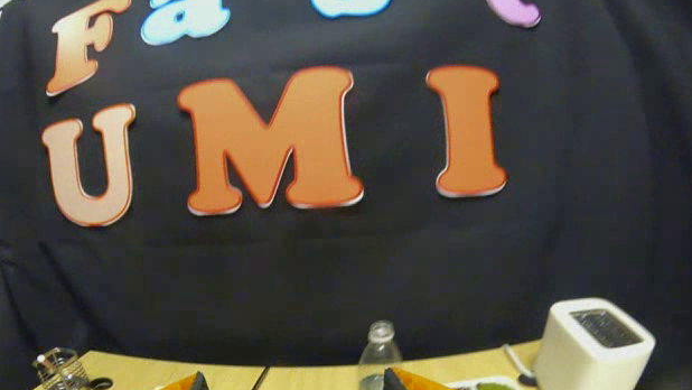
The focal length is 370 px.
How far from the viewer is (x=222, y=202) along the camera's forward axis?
0.692m

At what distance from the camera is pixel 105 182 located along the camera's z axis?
27.10 inches

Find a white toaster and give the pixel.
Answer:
[589, 358]

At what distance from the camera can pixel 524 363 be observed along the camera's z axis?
56.3 centimetres

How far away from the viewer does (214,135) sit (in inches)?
26.99

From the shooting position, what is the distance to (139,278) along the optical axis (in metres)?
0.693

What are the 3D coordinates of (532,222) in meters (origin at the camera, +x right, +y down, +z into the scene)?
(0.431, 0.062, 0.738)

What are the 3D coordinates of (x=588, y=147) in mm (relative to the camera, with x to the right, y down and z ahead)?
(609, -144, 730)

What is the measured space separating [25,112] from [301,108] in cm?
80.0

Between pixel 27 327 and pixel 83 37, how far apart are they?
952mm

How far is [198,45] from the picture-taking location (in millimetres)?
686

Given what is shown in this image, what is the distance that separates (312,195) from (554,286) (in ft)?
2.088

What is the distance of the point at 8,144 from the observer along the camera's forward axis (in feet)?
2.155

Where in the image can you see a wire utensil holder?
(57, 374)

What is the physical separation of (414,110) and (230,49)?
41.7cm

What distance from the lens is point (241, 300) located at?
705 millimetres
